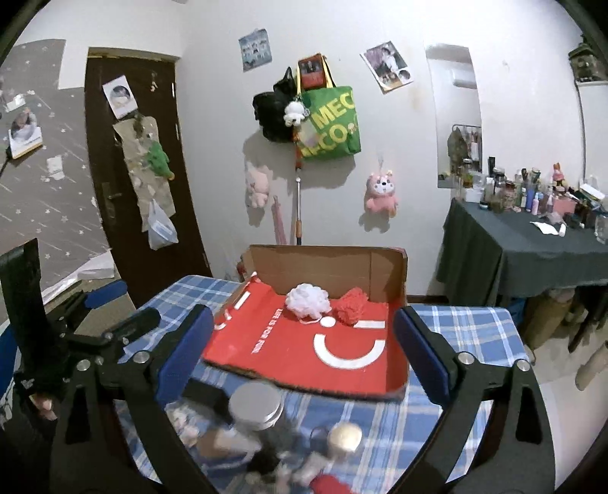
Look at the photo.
Compute the position of the silver lid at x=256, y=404 relative to the camera in cm. Axis convention: x right, y down, z forward.
Answer: (-4.7, 16.7, 19.7)
